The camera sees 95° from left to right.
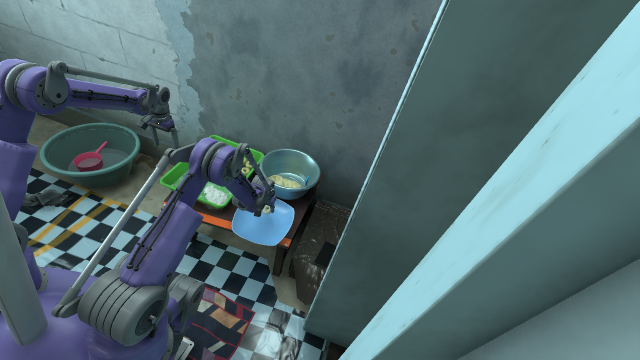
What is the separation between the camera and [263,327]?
1352 millimetres

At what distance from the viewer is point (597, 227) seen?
168mm

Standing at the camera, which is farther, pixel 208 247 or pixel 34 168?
pixel 34 168

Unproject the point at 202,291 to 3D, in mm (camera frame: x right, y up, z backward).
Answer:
(-428, -406, -1066)

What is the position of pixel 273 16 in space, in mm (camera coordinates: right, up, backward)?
(-190, 667, -1193)

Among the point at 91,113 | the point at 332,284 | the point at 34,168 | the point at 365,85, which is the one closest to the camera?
the point at 332,284

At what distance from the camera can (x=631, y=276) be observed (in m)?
0.174

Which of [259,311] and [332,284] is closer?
[332,284]

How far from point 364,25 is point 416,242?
0.832m

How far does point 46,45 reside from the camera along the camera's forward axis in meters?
1.649

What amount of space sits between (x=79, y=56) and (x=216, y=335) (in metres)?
1.667

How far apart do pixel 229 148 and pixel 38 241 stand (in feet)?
4.696

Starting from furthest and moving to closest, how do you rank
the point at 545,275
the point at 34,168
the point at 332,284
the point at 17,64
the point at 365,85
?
the point at 34,168 > the point at 365,85 > the point at 332,284 > the point at 17,64 > the point at 545,275

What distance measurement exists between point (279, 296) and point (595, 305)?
1427mm

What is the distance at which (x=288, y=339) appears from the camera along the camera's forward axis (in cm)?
133.7

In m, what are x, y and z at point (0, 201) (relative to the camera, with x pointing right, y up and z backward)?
(-0.484, -0.033, -0.443)

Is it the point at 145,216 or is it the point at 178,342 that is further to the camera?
the point at 145,216

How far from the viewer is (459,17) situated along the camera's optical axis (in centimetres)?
44.5

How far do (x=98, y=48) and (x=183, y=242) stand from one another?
1.534 metres

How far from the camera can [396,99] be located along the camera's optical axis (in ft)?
4.140

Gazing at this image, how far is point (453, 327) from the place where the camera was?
0.278 m

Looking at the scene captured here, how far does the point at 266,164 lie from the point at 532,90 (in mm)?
1164

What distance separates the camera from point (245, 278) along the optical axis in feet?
4.918
